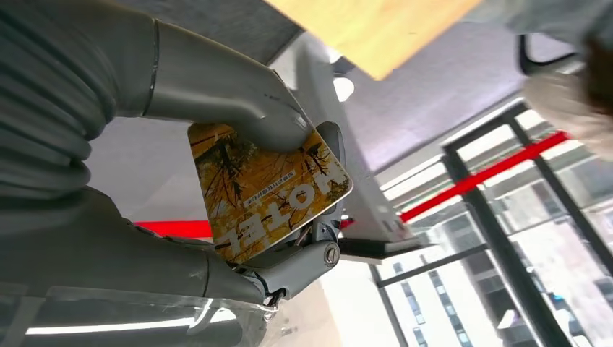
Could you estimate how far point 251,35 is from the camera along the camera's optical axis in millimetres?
1409

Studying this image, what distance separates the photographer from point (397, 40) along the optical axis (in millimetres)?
491

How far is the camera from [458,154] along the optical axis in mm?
3866

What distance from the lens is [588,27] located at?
629 millimetres

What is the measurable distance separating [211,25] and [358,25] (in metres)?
1.069

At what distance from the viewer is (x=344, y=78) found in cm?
201.4

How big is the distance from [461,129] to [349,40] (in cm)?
353.0

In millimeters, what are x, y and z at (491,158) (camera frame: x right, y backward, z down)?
(2159, -3597, -223)

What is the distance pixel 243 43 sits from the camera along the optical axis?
144.0 cm

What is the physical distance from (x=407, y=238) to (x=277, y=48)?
1085 mm

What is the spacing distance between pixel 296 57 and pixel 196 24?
54.1cm

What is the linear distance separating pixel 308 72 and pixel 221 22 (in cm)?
46.9

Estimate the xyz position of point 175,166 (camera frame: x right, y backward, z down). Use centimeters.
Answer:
(-88.7, -211.5, -7.6)

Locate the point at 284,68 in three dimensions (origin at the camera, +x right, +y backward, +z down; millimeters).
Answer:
(-112, -1649, -581)

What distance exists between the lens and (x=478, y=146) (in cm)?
370.0

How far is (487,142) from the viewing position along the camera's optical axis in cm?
362.0

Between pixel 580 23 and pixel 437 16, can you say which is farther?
pixel 580 23

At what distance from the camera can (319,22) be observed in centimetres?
40.5

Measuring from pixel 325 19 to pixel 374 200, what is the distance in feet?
3.232
